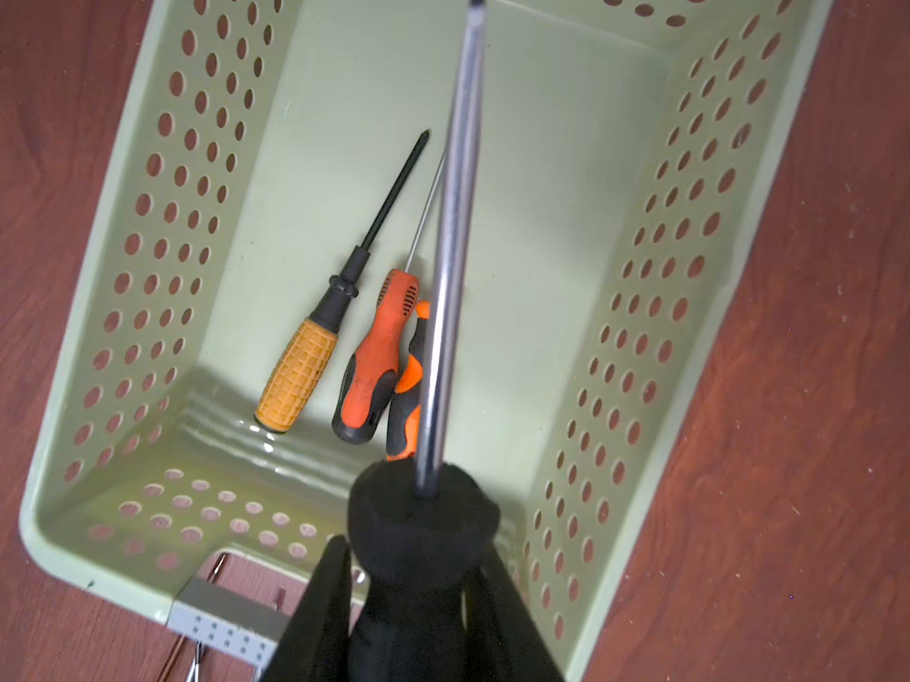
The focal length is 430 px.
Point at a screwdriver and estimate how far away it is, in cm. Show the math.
Position in the image: (306, 355)
Edges: (266, 428), (429, 134)
Size in the image = √((429 - 266)² + (428 - 134)²) = 336 px
True size ≈ 16.2 cm
Depth = focal length · true size / size in the image = 430 · 16.2 / 336 = 20.7 cm
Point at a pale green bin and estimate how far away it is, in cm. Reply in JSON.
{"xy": [653, 41], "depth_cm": 20.8}
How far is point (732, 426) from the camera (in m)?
0.226
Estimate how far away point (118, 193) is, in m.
0.157
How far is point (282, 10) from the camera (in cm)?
21.3
